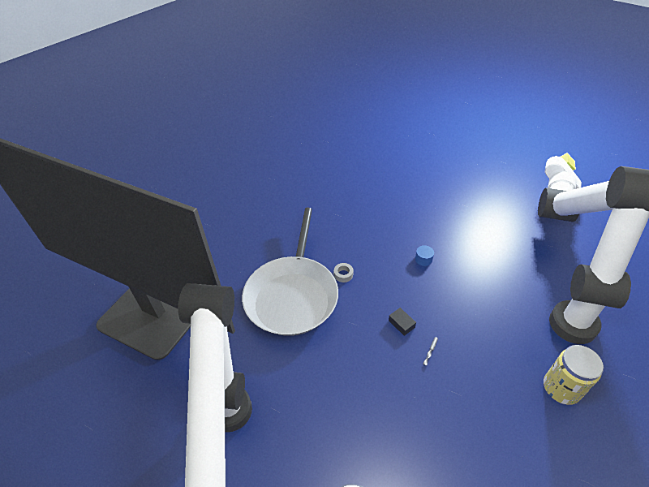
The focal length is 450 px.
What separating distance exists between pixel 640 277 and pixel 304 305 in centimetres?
88.6

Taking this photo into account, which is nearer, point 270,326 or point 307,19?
point 270,326

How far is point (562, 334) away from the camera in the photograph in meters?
1.051

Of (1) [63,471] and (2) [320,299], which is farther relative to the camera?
(2) [320,299]

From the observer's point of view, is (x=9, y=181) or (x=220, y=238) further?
(x=220, y=238)

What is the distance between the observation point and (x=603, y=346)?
104.5 centimetres

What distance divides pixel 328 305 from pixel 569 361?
21.21 inches

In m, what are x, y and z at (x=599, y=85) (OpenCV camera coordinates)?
(1.145, -0.658, 1.869)

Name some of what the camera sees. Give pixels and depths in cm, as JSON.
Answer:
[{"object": "pan", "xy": [290, 291], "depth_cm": 117.2}, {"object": "jar", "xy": [573, 374], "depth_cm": 88.2}, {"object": "monitor", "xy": [115, 242], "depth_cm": 89.6}]

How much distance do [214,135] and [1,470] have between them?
1.193 m

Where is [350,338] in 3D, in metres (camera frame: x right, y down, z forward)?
(0.061, 0.229, 1.076)

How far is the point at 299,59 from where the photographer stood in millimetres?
2101

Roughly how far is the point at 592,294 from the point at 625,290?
0.202 feet

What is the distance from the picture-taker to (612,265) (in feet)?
3.002

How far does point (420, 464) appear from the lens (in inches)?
34.65

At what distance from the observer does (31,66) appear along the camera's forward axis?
211.7 cm

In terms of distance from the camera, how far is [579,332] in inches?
40.68

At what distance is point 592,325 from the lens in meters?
1.046
